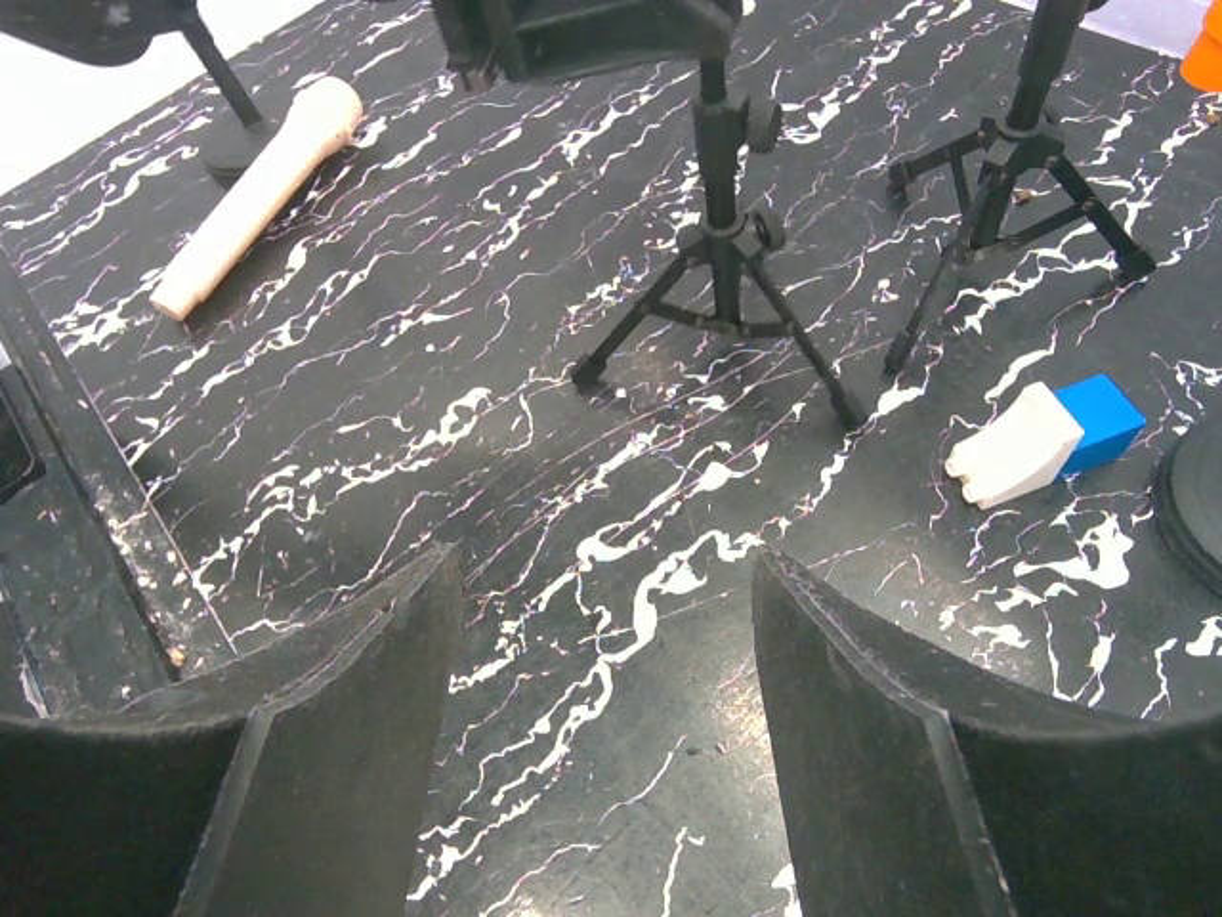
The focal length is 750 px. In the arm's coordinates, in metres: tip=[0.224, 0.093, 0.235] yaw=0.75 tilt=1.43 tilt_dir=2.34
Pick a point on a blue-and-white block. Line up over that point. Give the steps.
Blue-and-white block: pixel (1110, 421)
Where the gripper would land: (689, 771)
Gap right in the image ≈ 0.209 m
Gap up in the image ≈ 0.140 m
Image right, in the arm's axes = (cos(yaw), sin(yaw)) = (cos(0.75), sin(0.75)) = (0.732, 0.682)
Image up, in the arm's axes = (-sin(yaw), cos(yaw)) = (-0.682, 0.732)
Move = gap right · image right + gap up · image up = 0.209 · (0.732, 0.682) + 0.140 · (-0.682, 0.732) = (0.058, 0.245) m
Target = tip + move = (0.224, 0.093) + (0.058, 0.245) = (0.282, 0.338) m
Distance to move = √(0.058² + 0.245²) = 0.252 m
Lined up before moving (within 0.02 m)? 0.252 ≥ 0.02, so no
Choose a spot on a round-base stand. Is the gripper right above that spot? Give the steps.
Round-base stand: pixel (1190, 469)
Where the gripper would land: (689, 771)
Gap right in the image ≈ 0.244 m
Gap up in the image ≈ 0.121 m
Image right, in the arm's axes = (cos(yaw), sin(yaw)) = (cos(0.75), sin(0.75)) = (0.732, 0.682)
Image up, in the arm's axes = (-sin(yaw), cos(yaw)) = (-0.682, 0.732)
Move = gap right · image right + gap up · image up = 0.244 · (0.732, 0.682) + 0.121 · (-0.682, 0.732) = (0.096, 0.255) m
Target = tip + move = (0.224, 0.093) + (0.096, 0.255) = (0.320, 0.348) m
Distance to move = √(0.096² + 0.255²) = 0.272 m
Lined up (within 0.02 m)? 0.272 ≥ 0.02, so no
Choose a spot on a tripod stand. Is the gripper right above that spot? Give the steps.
Tripod stand: pixel (732, 239)
Where the gripper would land: (689, 771)
Gap right in the image ≈ 0.041 m
Gap up in the image ≈ 0.224 m
Image right, in the arm's axes = (cos(yaw), sin(yaw)) = (cos(0.75), sin(0.75)) = (0.732, 0.682)
Image up, in the arm's axes = (-sin(yaw), cos(yaw)) = (-0.682, 0.732)
Move = gap right · image right + gap up · image up = 0.041 · (0.732, 0.682) + 0.224 · (-0.682, 0.732) = (-0.123, 0.192) m
Target = tip + move = (0.224, 0.093) + (-0.123, 0.192) = (0.101, 0.285) m
Distance to move = √((-0.123)² + 0.192²) = 0.228 m
Lined up (within 0.02 m)? 0.228 ≥ 0.02, so no
